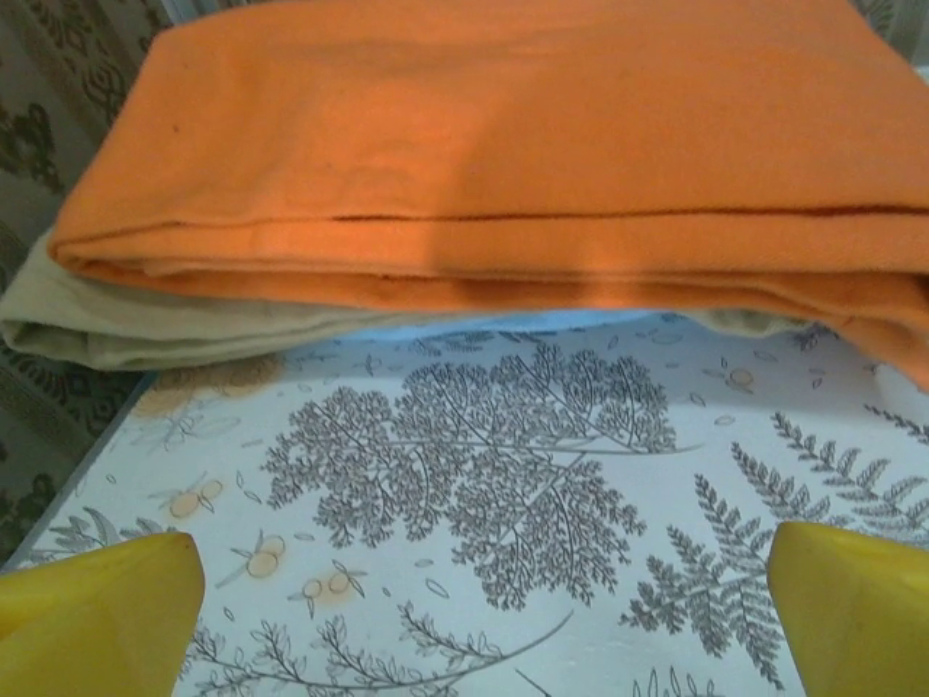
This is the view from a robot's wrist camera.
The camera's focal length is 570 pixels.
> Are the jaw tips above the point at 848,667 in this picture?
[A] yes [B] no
A
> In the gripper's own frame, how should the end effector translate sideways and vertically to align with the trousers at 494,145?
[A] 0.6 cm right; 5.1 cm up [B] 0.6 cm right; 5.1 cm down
A
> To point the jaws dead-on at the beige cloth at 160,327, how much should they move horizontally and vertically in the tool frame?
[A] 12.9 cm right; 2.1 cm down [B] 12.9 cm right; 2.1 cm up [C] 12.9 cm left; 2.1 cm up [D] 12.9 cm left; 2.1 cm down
D
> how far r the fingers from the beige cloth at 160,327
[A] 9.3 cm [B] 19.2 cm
B
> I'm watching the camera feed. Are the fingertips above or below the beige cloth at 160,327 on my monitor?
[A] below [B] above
A
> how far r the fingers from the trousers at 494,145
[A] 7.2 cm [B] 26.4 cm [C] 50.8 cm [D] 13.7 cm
D
